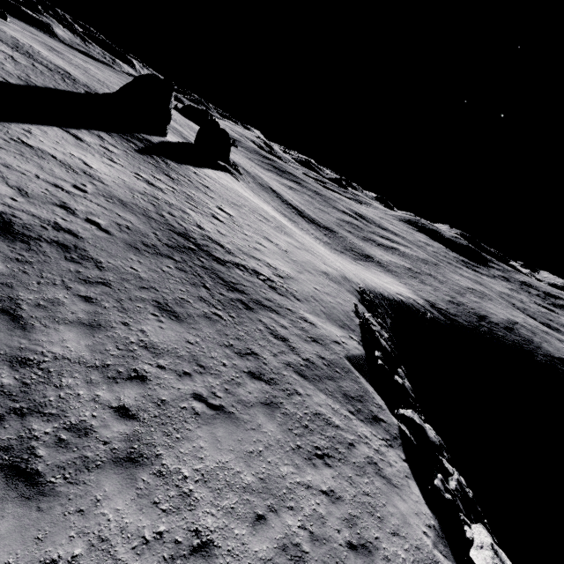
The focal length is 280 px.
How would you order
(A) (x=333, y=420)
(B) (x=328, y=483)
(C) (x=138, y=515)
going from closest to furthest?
(C) (x=138, y=515) < (B) (x=328, y=483) < (A) (x=333, y=420)

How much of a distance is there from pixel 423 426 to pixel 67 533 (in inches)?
475

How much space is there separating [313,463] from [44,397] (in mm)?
6920

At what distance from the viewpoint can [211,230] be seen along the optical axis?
61.4 feet

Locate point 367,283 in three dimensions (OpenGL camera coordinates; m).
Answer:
(12.44, -0.19, -40.84)

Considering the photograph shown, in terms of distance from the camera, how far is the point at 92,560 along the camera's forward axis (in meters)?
4.61

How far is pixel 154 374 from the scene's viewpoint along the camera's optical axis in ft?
26.2

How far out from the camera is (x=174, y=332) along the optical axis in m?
9.66

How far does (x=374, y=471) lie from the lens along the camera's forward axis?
29.2ft

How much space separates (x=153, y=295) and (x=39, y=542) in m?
7.24

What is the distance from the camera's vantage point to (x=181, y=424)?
720 cm

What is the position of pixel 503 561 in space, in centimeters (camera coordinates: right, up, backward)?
(620, -782, -788)

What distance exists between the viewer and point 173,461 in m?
6.39

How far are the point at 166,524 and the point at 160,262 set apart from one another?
9.73 metres

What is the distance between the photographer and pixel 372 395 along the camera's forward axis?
1265cm

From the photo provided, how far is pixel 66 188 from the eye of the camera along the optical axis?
1376 cm

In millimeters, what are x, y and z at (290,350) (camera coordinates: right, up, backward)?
(360, -2940, -12141)

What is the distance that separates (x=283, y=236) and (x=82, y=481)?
25182mm

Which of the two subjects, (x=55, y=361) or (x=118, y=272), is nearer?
(x=55, y=361)

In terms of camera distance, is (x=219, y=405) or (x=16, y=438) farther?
(x=219, y=405)

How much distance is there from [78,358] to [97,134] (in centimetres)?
2357

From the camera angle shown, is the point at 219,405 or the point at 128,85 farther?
the point at 128,85

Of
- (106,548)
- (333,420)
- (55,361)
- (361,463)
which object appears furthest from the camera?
(333,420)
